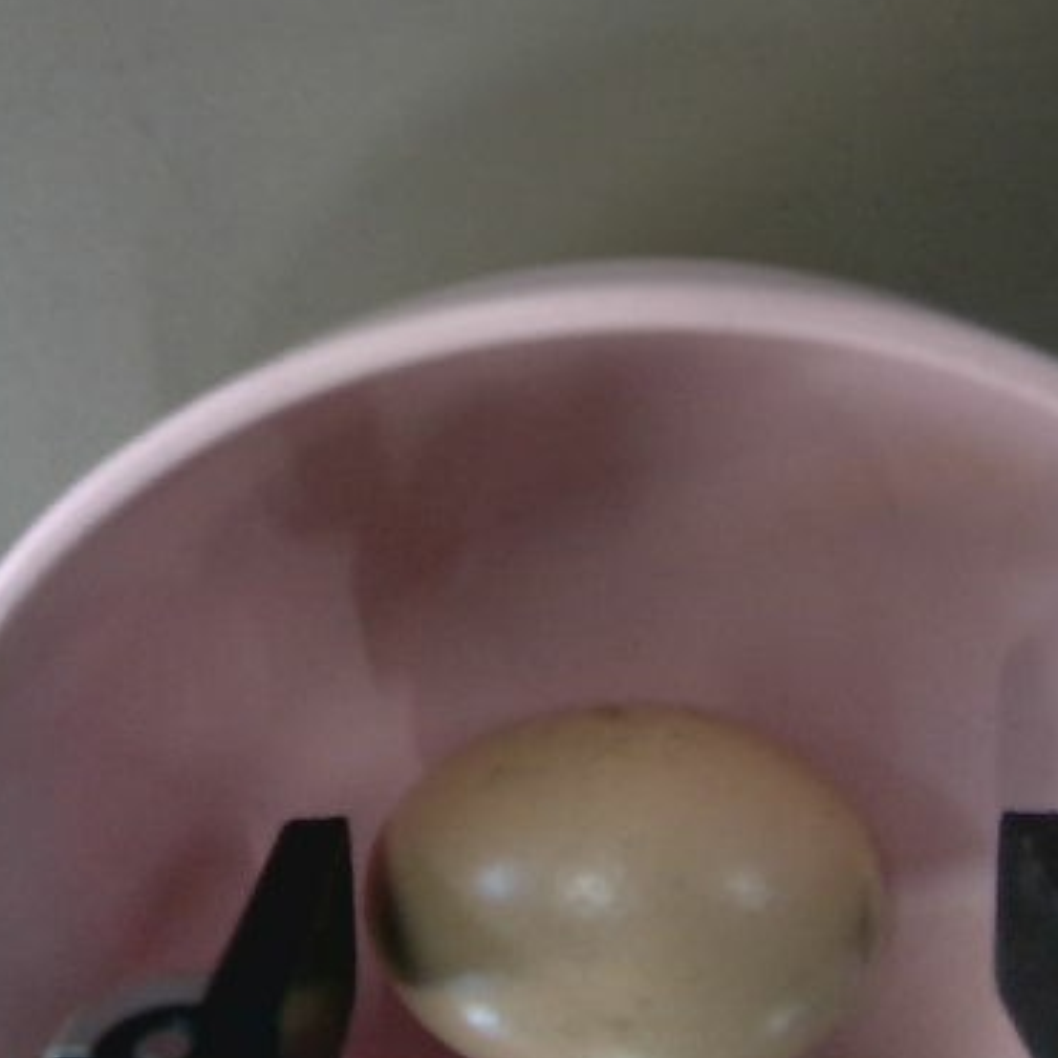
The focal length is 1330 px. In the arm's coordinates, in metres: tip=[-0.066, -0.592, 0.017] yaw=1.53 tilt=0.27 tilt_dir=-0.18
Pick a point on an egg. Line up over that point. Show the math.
Egg: at (632, 884)
Going straight down, the gripper lands at: (669, 870)
Error right in the image ≈ -0.005 m
Error up in the image ≈ 0.014 m
Image right, in the arm's axes = (cos(yaw), sin(yaw)) = (cos(1.53), sin(1.53)) = (0.041, 0.999)
Image up, in the arm's axes = (-sin(yaw), cos(yaw)) = (-0.999, 0.041)
Move = error right · image right + error up · image up = -0.005 · (0.041, 0.999) + 0.014 · (-0.999, 0.041) = (-0.014, -0.004) m
New position = tip + move = (-0.066, -0.592) + (-0.014, -0.004) = (-0.080, -0.596) m
Distance to move = √((-0.014)² + (-0.004)²) = 0.015 m
Lined up before the move (within 0.02 m)? 0.015 < 0.02, so yes
